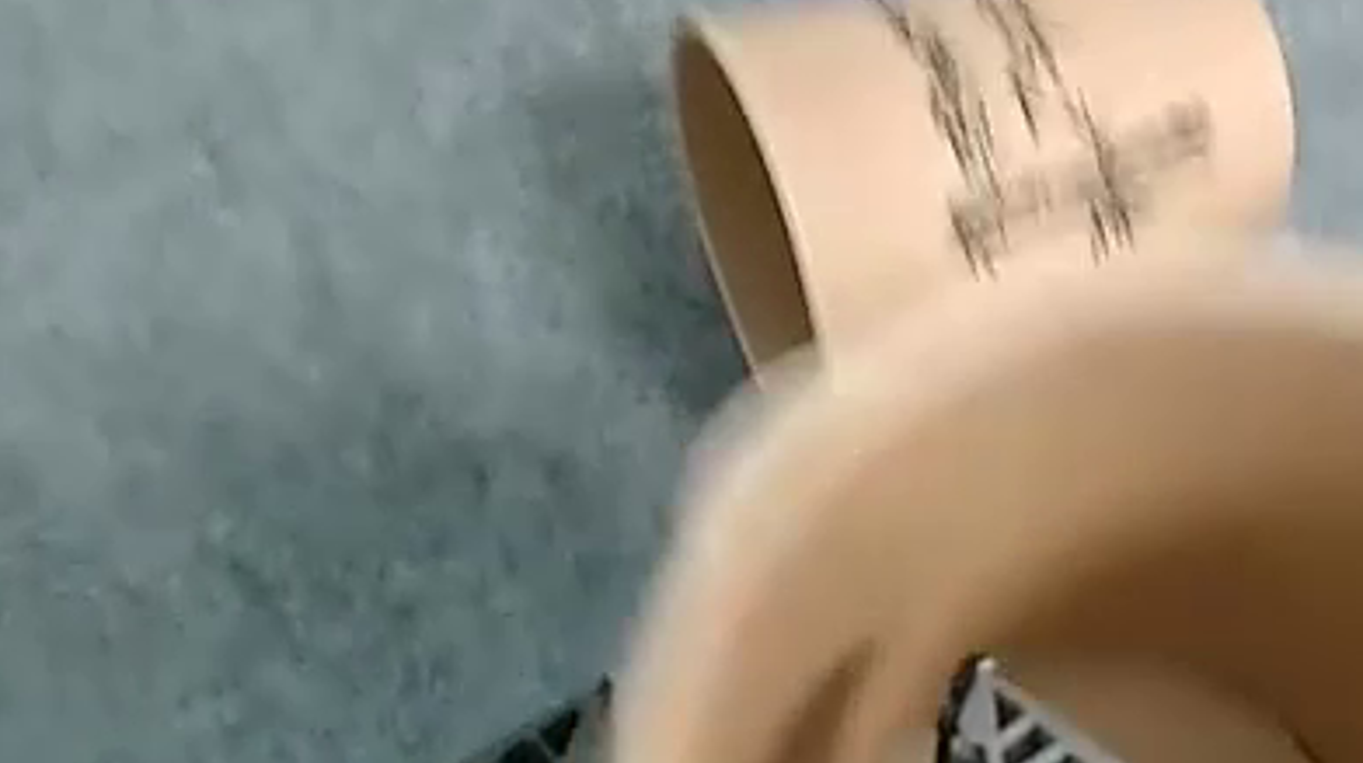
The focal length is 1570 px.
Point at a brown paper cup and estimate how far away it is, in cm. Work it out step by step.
Position in the image: (1085, 106)
Edge pixels: (699, 198), (1285, 71)
Span in the image = sqrt((1285 - 699)^2 + (198 - 71)^2) = 600 px
Physical span ≈ 10.5 cm
Distance from the camera = focal length * physical span / span in the image = 1570 * 10.5 / 600 = 27.5 cm
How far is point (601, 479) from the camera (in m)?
0.300
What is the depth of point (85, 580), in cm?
30.2
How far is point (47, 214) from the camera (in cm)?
33.3
